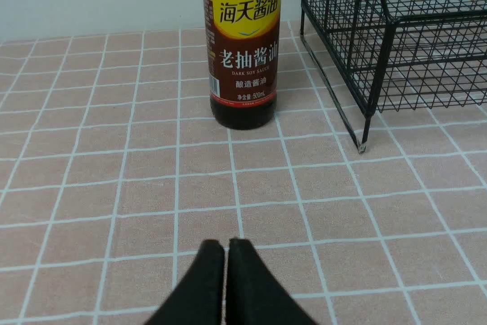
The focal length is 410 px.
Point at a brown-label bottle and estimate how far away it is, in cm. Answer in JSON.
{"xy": [243, 67], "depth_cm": 35.3}
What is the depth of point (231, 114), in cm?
39.1
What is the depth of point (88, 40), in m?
0.57
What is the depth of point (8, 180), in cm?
36.3
